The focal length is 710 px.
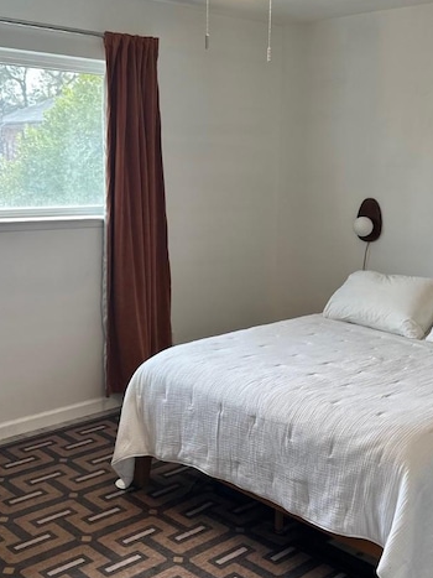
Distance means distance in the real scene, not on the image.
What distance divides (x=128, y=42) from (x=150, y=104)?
36 cm

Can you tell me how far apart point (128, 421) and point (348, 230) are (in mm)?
2232

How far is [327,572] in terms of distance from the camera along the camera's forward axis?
264cm

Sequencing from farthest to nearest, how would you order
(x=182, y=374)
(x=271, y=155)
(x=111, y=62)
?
1. (x=271, y=155)
2. (x=111, y=62)
3. (x=182, y=374)

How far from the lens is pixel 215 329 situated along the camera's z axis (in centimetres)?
489

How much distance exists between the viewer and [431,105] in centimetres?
421

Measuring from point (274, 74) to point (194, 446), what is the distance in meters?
2.96

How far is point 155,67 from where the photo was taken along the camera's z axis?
4.12 m

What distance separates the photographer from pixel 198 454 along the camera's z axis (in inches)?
115

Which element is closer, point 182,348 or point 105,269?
point 182,348

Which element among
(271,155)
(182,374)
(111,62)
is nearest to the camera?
(182,374)

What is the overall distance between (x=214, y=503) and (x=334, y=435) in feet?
3.09

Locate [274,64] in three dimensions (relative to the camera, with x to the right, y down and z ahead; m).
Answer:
(0.40, -1.56, 4.93)

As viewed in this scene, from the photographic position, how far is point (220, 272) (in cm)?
483

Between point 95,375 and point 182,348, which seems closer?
point 182,348

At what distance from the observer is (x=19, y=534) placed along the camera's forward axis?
293cm

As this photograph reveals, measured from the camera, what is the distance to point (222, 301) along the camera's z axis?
4884 mm

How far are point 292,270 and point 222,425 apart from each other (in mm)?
2447

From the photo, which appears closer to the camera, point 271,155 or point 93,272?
point 93,272

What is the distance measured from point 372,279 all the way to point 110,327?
1.53 m

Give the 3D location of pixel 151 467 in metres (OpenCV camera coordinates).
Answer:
(-0.31, 0.85, 3.46)

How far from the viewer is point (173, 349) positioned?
10.9ft

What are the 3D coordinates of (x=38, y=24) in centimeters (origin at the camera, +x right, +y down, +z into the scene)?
(-93, -139, 373)
